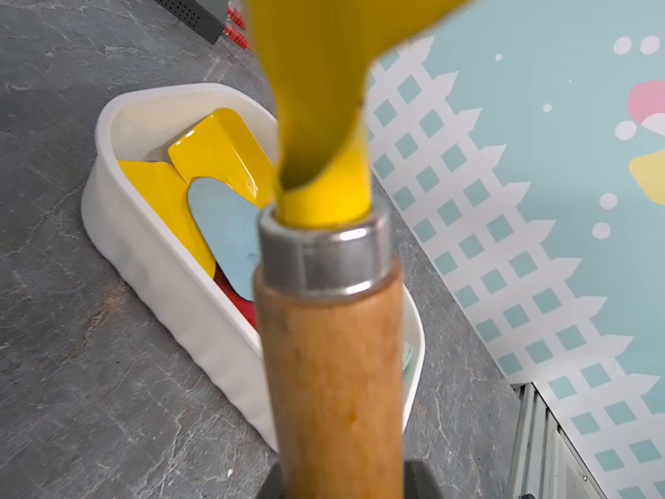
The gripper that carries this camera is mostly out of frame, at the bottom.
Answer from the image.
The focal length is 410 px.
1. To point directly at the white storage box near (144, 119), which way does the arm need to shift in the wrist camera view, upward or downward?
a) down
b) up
b)
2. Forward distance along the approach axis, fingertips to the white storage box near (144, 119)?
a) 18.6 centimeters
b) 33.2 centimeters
a)
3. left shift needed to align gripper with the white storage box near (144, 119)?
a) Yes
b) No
a)
